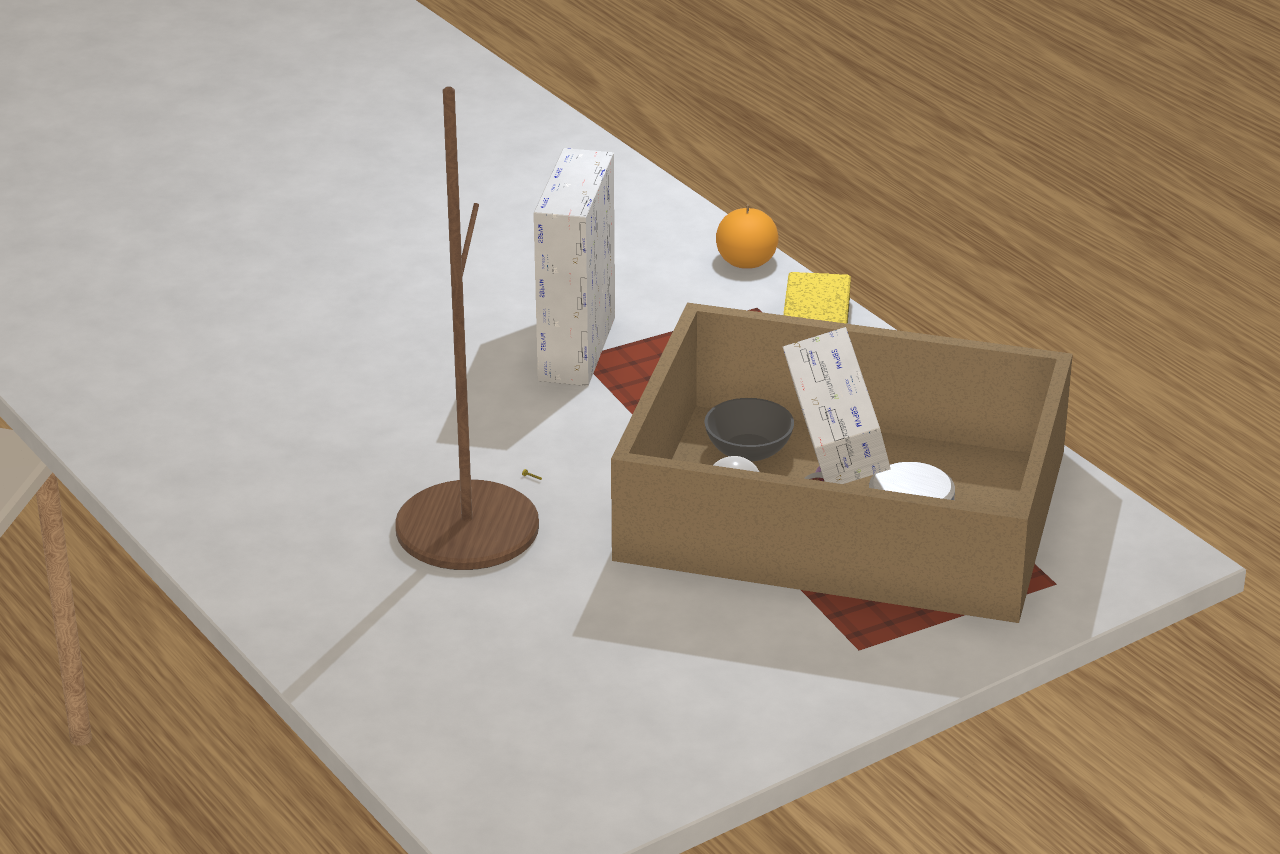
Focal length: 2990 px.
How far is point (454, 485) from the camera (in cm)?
300.1
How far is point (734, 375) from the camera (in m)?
3.109
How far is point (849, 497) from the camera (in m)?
2.803
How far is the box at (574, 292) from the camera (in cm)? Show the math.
Physical size ≈ 25.0 cm
Edges: (574, 149), (574, 384)
Apparent size = 384 - 149 = 235 px
Depth = focal length × physical size / apparent size = 2990 × 25.0 / 235 = 318.1 cm
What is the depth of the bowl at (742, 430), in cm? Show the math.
Physical size ≈ 8.8 cm
Edges: (706, 430), (792, 430)
Apparent size = 792 - 706 = 86 px
Depth = focal length × physical size / apparent size = 2990 × 8.8 / 86 = 306.0 cm
